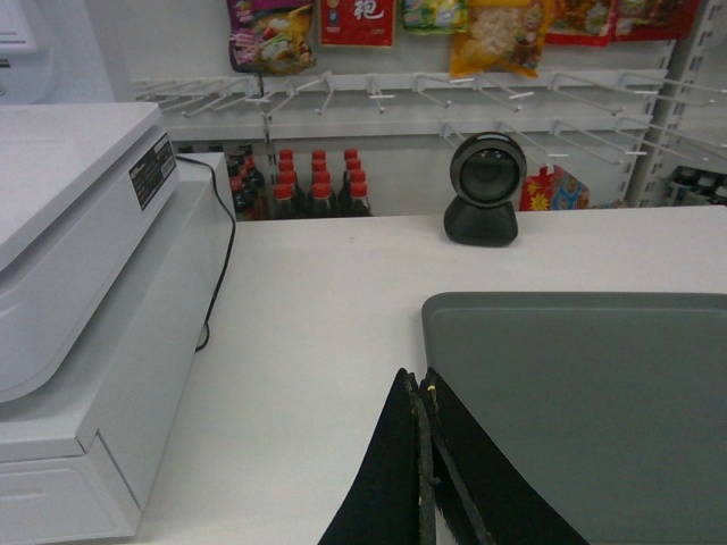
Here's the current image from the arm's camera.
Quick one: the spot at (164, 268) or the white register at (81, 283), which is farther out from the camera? The spot at (164, 268) sits farther back.
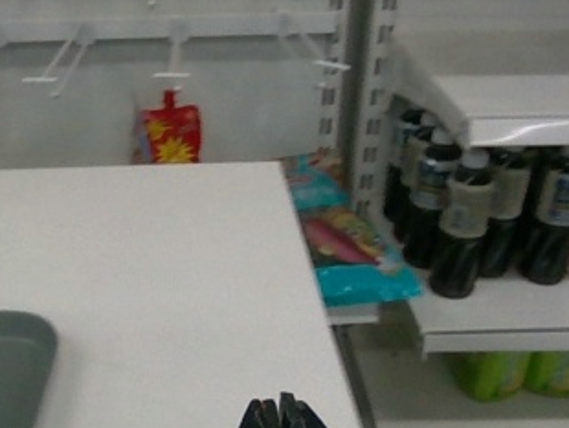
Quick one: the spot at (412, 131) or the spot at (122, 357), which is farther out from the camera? The spot at (412, 131) sits farther back.
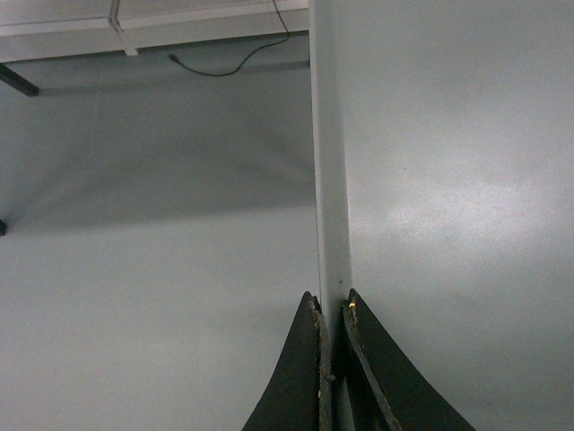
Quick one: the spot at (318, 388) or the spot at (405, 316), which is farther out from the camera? The spot at (405, 316) sits farther back.
